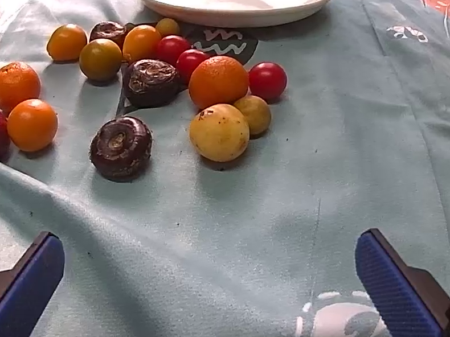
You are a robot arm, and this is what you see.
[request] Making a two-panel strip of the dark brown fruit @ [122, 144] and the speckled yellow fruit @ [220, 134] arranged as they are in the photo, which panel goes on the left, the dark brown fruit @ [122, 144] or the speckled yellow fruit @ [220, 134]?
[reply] the dark brown fruit
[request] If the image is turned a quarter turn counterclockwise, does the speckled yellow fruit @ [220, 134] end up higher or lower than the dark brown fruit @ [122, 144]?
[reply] higher
